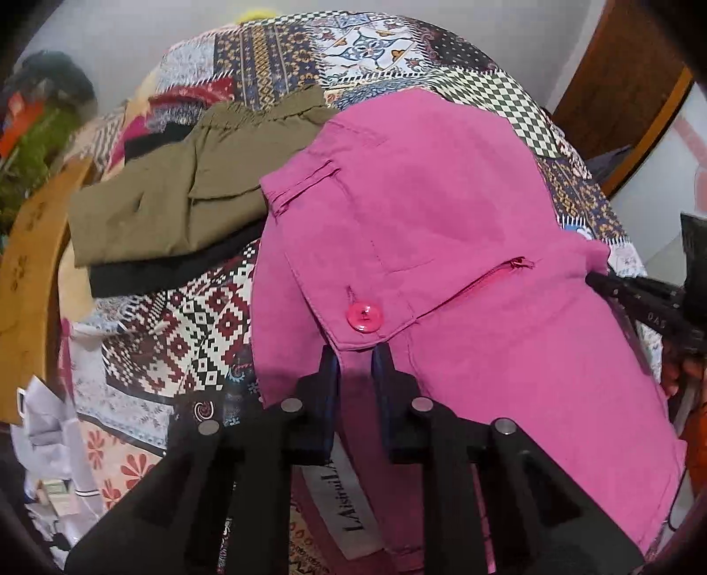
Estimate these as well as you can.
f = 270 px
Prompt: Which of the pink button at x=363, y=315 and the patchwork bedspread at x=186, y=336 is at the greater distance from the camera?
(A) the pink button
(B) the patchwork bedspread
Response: (B) the patchwork bedspread

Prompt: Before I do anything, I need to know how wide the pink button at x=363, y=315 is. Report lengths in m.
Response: 0.016 metres

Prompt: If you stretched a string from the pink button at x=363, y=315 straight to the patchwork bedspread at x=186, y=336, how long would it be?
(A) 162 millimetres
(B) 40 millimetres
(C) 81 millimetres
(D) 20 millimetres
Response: (A) 162 millimetres

